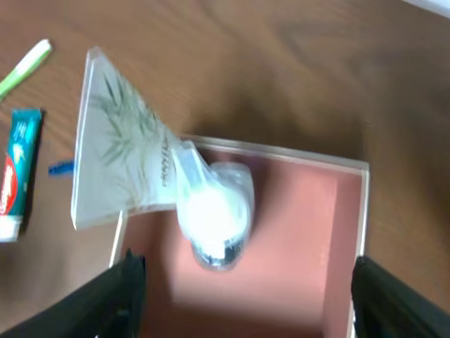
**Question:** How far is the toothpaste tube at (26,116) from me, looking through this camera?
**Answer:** about 13.5 in

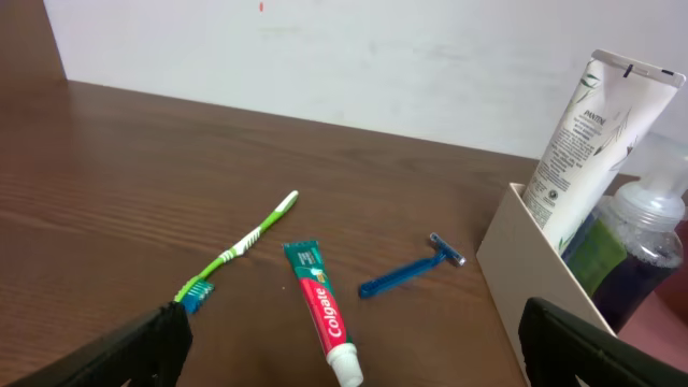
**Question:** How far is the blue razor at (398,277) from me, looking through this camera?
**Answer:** about 12.7 in

